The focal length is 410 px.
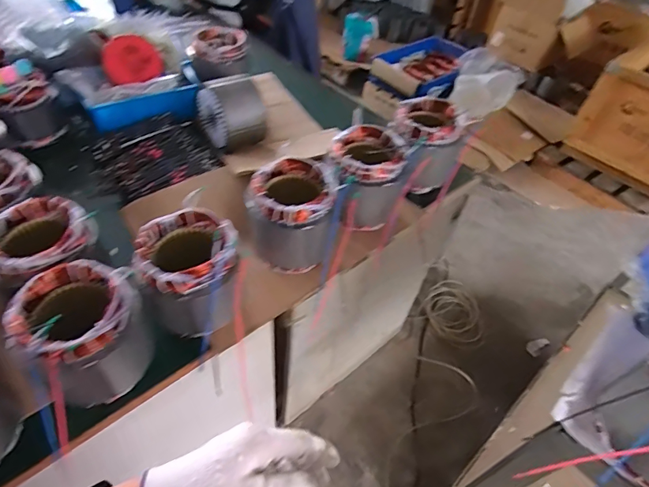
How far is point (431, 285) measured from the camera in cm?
182.4

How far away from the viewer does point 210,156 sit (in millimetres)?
987

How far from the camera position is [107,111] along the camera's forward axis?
1008mm

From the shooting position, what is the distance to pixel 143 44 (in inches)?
41.15

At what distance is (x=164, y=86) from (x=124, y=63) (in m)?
0.15

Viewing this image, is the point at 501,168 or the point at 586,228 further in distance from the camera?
the point at 501,168

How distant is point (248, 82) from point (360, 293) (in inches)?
23.26

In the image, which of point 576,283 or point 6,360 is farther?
point 576,283

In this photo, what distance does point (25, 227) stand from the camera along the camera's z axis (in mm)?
627

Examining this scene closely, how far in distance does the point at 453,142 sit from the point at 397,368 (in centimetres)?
94.9

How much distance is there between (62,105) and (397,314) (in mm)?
1216

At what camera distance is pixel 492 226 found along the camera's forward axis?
2337 mm

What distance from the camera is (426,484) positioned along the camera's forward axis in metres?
1.30

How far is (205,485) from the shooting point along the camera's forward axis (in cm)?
28.7

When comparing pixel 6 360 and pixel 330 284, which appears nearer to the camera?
pixel 6 360

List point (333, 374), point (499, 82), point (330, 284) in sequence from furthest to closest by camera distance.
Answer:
point (499, 82), point (333, 374), point (330, 284)

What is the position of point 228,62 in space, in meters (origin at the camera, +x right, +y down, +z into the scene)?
(-0.257, -0.484, 1.091)

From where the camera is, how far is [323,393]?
1.46 metres

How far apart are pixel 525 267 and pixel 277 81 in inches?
59.06

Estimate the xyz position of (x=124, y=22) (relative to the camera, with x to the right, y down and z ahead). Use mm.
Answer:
(-584, -646, 1179)

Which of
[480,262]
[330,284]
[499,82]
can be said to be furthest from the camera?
[499,82]

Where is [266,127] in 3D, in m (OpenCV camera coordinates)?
(-0.147, -0.289, 1.029)

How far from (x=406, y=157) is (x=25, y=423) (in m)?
0.74
